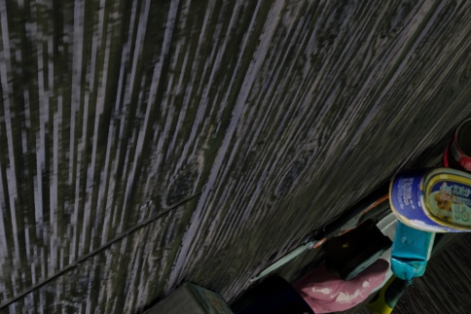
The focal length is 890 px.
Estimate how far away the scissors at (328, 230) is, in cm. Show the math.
Opposite edges: (250, 282), (387, 187)
Physical size across the line of sight ~ 19.1 cm
Size in pixels = sqrt((387 - 250)**2 + (282 - 187)**2) = 167 px
Depth = focal length * physical size / size in pixels = 890 * 19.1 / 167 = 101.8 cm
